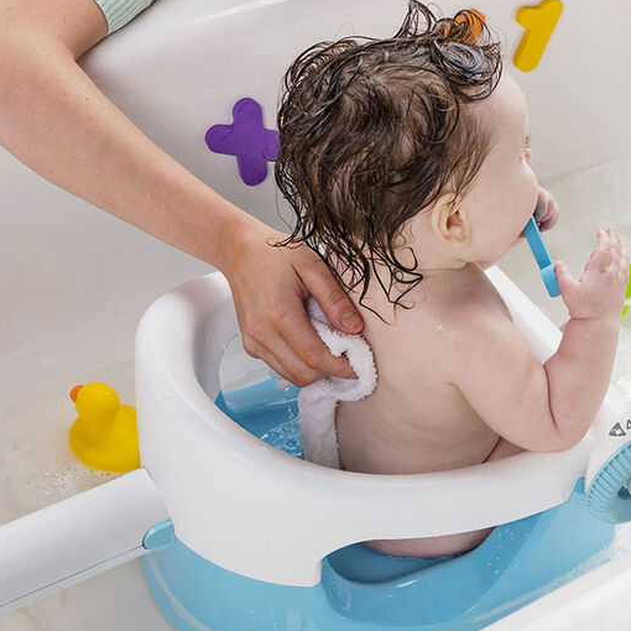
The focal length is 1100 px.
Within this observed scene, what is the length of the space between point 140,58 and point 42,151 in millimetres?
154

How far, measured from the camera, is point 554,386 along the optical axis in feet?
2.78

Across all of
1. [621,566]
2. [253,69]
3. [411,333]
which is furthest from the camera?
[253,69]

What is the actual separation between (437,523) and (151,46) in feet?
1.84

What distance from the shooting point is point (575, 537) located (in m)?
1.00

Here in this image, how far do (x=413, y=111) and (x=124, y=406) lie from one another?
606mm

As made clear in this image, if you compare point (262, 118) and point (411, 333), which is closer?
point (411, 333)

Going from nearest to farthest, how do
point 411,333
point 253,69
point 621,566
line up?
point 621,566
point 411,333
point 253,69

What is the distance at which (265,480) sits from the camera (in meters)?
0.82

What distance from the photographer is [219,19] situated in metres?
1.13

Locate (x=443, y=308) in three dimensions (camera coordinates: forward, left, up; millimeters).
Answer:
(844, -97, 5)

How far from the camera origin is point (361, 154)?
73cm

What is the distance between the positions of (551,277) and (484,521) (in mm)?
200

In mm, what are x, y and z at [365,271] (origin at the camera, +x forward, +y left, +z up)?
(821, -37, 33)

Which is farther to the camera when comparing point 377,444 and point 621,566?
point 377,444

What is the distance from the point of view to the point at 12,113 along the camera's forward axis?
1010 mm

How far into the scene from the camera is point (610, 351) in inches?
33.3

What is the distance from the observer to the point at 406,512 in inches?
33.4

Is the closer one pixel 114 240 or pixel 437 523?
pixel 437 523

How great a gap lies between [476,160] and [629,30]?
2.42 ft

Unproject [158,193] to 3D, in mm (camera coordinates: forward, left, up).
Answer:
(1000, 144, 112)

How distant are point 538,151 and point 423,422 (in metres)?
0.65

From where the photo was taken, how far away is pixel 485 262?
2.85 feet
